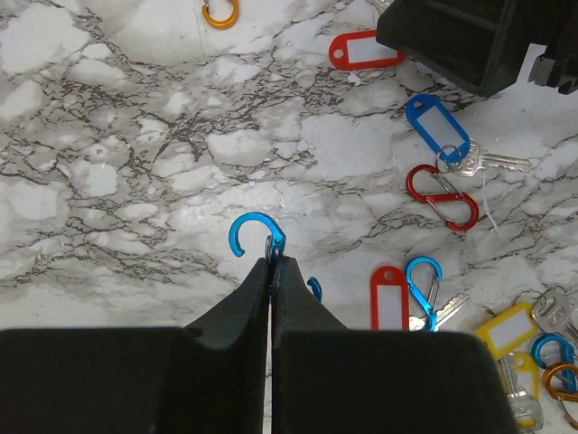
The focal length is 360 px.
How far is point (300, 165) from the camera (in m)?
0.221
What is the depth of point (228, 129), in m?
0.222
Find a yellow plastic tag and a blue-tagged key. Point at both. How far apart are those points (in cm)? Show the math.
Yellow plastic tag: at (515, 325), depth: about 21.5 cm
Blue-tagged key: at (430, 117), depth: about 21.8 cm
Difference across the image: about 13.8 cm
Depth difference = 21.8 - 21.5 = 0.3 cm
Total distance = sqrt(difference across the image^2 + depth difference^2) = sqrt(13.8^2 + 0.3^2) = 13.8 cm
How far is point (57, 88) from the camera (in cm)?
22.3
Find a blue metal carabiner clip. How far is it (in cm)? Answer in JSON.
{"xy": [422, 259], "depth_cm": 21.6}
